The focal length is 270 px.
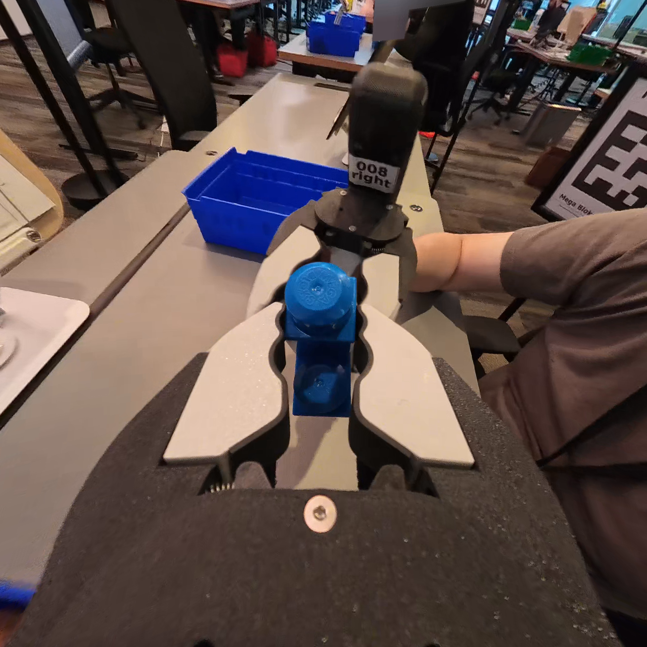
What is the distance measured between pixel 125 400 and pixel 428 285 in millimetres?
468

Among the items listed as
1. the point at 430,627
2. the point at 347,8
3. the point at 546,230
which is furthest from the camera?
the point at 347,8

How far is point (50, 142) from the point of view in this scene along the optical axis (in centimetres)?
212.8

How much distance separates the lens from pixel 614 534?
278 millimetres

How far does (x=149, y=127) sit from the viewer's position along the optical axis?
97.13 inches

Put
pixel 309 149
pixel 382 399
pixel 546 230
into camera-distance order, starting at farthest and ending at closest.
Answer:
pixel 309 149 > pixel 546 230 > pixel 382 399

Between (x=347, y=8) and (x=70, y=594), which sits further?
(x=347, y=8)

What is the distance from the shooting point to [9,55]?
333.1 cm

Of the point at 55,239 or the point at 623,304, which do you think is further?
the point at 55,239

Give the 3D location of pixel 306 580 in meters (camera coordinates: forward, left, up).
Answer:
(0.042, 0.003, -0.039)

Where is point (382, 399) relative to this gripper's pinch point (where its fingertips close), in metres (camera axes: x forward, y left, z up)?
(-0.067, -0.018, -0.029)

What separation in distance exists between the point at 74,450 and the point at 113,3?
4.391 feet

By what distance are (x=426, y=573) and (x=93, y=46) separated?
3412mm

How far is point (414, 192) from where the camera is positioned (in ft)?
2.71

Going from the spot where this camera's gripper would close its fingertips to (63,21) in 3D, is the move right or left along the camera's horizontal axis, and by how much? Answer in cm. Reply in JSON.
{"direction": "left", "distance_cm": 60.8}

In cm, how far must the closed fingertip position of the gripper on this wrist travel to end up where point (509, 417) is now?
41.5

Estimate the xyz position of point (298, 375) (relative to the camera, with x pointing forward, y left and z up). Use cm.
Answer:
(12.3, 1.2, -2.3)

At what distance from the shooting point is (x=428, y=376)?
3.37 inches

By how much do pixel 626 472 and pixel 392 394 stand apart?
0.37m

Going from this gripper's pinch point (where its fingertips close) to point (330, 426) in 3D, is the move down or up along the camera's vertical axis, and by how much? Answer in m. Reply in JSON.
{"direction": "down", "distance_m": 0.139}

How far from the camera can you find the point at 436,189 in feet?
7.76

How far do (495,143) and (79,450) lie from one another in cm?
436.2

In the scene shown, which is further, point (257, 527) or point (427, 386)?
point (427, 386)

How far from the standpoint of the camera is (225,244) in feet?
1.73

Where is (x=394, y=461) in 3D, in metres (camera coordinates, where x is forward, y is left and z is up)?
(0.066, -0.017, -0.034)

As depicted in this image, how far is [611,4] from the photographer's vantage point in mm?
3949

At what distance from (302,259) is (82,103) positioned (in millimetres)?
1004
